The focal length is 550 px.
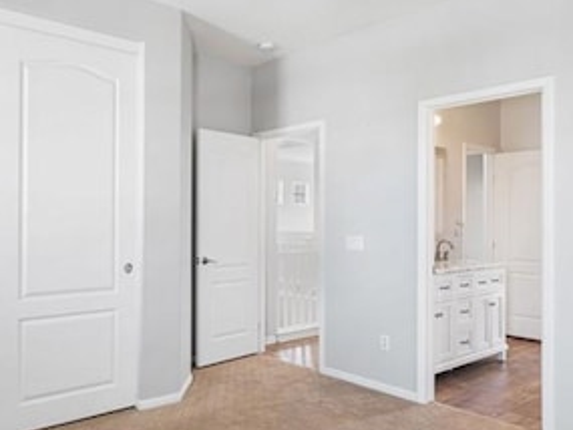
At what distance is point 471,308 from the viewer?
4772 millimetres

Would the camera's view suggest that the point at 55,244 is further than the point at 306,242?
No

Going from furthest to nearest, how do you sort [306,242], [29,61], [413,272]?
[306,242] > [413,272] > [29,61]

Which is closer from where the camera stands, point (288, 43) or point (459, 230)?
point (288, 43)

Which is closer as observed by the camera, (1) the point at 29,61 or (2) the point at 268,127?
(1) the point at 29,61

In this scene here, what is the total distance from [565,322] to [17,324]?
123 inches

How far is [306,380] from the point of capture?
4.35 meters

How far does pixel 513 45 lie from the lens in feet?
11.7

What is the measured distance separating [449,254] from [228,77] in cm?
300

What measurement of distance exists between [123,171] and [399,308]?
2.16 metres

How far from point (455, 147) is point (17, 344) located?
472cm

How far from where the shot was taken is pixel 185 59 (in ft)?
13.3

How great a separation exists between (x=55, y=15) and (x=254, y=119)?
2.36 metres

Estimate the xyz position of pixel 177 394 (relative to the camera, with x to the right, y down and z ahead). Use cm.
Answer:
(-77, 125, 373)

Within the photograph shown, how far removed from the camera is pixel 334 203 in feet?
14.7

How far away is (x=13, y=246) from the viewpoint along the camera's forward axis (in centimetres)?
294

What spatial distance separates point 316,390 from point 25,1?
3.24 meters

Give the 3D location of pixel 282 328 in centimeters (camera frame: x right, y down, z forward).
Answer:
(-8, 118, 573)

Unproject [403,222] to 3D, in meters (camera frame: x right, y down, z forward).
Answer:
(0.79, 0.05, 4.06)

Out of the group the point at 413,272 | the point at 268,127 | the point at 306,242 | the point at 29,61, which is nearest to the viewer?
the point at 29,61

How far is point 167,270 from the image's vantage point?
3680mm

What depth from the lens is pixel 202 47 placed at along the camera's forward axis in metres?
4.60

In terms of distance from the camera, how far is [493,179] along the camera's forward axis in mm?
6330
